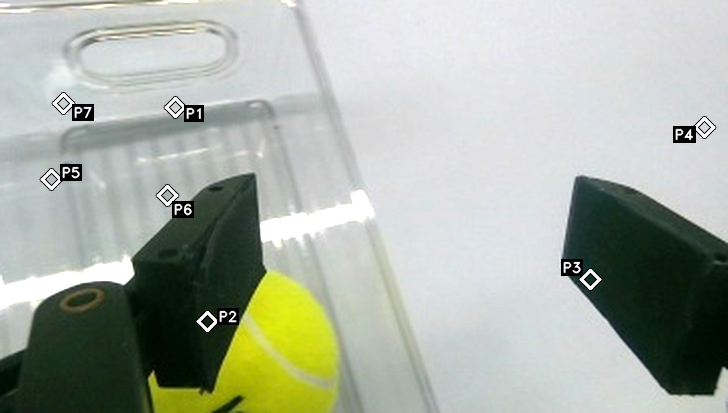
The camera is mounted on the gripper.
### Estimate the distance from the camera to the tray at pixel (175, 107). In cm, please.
20.7cm

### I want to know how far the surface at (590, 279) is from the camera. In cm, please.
9.6cm

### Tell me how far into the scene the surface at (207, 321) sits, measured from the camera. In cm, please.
7.2cm

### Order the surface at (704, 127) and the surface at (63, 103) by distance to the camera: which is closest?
the surface at (63, 103)

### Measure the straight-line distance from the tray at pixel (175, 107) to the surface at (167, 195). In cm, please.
4.4cm

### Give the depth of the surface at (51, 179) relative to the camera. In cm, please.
18.6cm

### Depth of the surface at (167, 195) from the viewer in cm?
19.6cm

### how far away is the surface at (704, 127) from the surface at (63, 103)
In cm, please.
38.6cm

